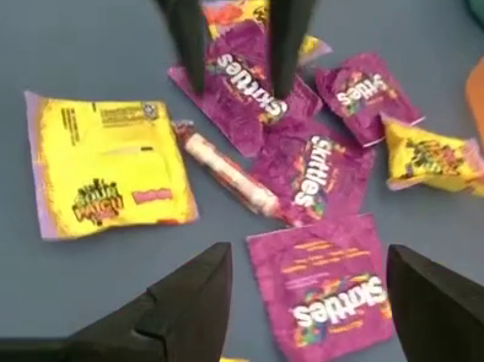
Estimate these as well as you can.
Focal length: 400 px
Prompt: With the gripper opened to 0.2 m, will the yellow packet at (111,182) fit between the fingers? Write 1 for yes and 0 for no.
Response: 1

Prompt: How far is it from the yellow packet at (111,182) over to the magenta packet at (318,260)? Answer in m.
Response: 0.119 m

